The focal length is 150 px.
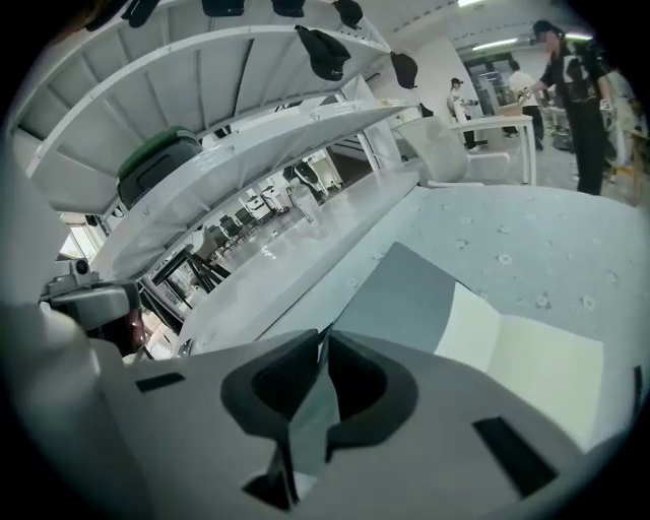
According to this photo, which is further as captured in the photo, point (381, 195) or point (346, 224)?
point (381, 195)

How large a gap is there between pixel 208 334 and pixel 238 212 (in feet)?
18.46

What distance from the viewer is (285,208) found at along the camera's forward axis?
494.9cm

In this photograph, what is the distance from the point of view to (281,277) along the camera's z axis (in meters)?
0.47

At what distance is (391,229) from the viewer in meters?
0.34

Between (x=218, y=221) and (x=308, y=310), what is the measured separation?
5785 millimetres

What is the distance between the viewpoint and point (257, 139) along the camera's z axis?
0.28 metres

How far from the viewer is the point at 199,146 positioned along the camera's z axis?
326mm

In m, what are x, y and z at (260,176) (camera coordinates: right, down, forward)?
(-0.379, -0.457, 0.783)

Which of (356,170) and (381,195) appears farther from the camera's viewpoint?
(356,170)

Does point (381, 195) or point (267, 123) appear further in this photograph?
point (381, 195)

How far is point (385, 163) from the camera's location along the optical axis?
127.7 cm

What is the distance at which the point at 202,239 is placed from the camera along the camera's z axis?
124.5 centimetres

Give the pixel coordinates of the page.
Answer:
(529, 354)

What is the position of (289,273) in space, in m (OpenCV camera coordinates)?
(-0.113, 0.056, 0.464)

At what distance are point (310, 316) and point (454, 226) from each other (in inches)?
13.03

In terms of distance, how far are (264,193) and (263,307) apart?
5888 mm

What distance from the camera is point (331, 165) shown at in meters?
3.00

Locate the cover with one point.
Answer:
[405, 295]
